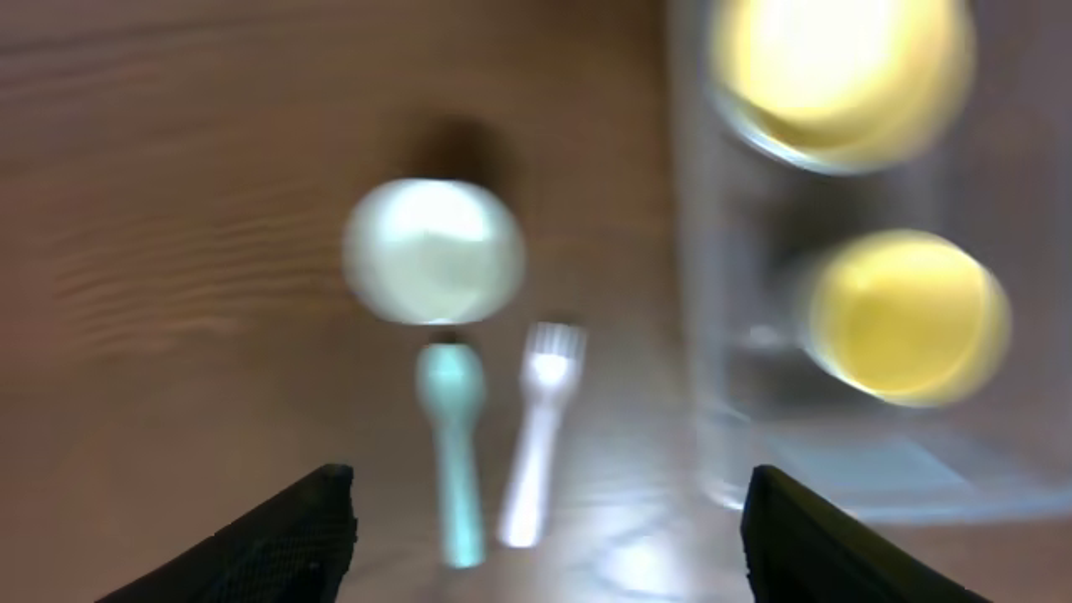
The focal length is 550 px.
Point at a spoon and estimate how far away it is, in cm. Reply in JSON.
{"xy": [448, 453], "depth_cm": 37.8}
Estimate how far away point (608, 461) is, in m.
0.371
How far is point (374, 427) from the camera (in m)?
0.384
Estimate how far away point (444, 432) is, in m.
0.377
